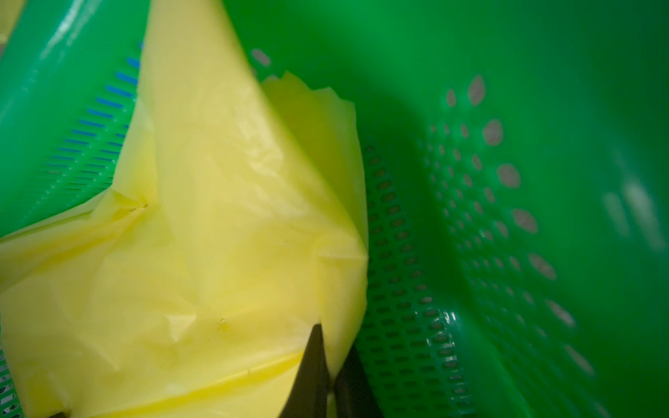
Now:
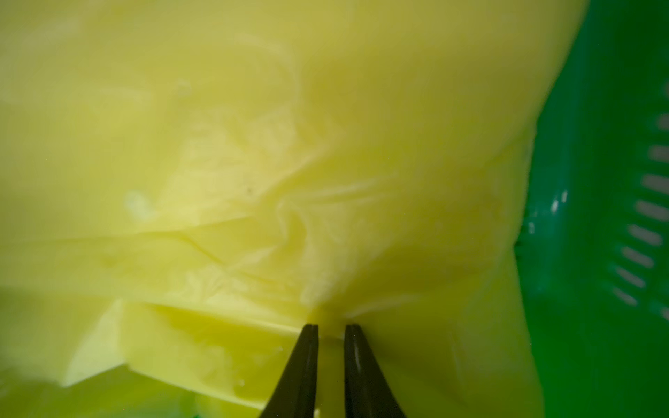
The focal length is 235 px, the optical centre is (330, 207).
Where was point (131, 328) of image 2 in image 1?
out of view
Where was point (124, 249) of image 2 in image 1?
out of view
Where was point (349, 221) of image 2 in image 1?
out of view
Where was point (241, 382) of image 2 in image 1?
out of view
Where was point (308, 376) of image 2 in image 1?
on the gripper
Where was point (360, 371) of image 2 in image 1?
on the gripper
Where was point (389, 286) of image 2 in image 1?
out of view
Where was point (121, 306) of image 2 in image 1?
out of view
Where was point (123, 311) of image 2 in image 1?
out of view
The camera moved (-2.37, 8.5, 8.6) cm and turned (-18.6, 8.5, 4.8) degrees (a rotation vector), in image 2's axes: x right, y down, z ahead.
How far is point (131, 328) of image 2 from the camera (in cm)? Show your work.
Match in image 1: out of view, so can't triangulate
Depth ≈ 9.6 cm
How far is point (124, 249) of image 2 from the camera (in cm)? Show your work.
Match in image 1: out of view, so can't triangulate
Depth ≈ 8.7 cm
